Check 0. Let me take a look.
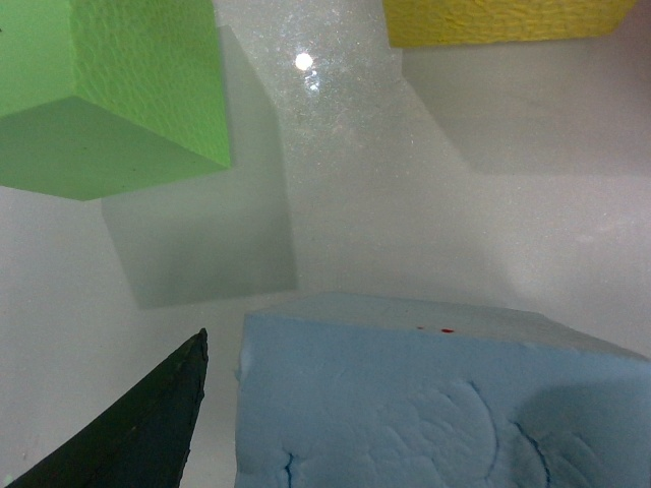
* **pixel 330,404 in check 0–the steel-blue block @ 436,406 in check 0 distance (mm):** 17
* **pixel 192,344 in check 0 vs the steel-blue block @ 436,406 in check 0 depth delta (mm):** 30
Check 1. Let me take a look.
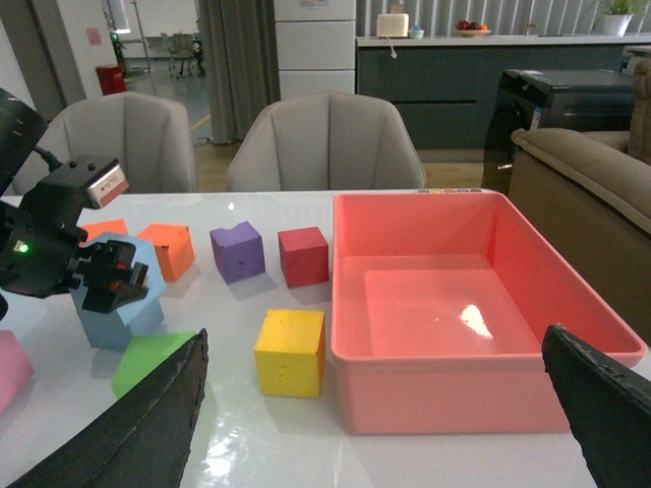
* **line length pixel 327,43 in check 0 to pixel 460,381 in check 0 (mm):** 121
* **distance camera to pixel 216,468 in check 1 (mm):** 346
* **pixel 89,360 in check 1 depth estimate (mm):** 454
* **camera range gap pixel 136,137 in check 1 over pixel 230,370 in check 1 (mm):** 618
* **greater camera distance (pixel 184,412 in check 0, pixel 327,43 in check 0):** pixel 327,43 in check 0
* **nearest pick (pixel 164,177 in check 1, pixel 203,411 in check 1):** pixel 203,411 in check 1
